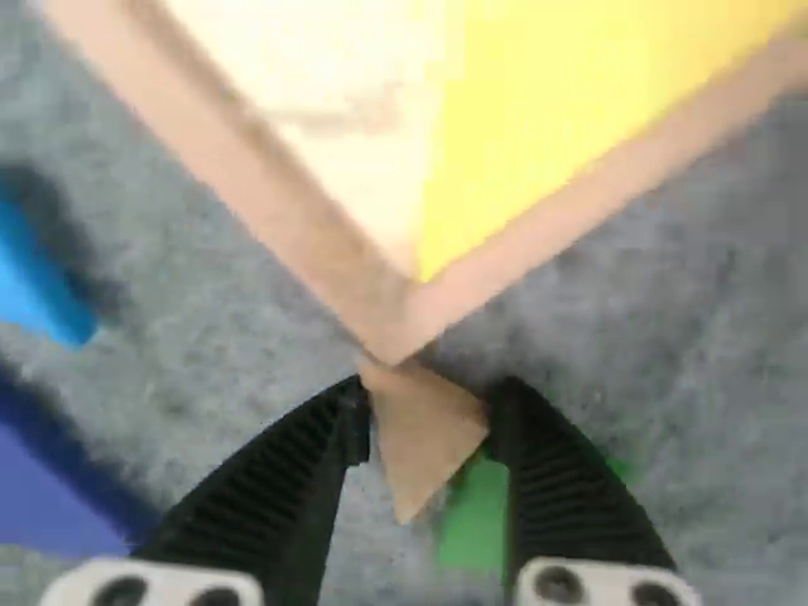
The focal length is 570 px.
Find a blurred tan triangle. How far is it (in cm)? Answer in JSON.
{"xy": [423, 431], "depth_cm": 12.1}
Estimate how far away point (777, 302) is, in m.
0.114
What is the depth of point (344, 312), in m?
0.109
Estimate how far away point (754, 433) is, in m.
0.127
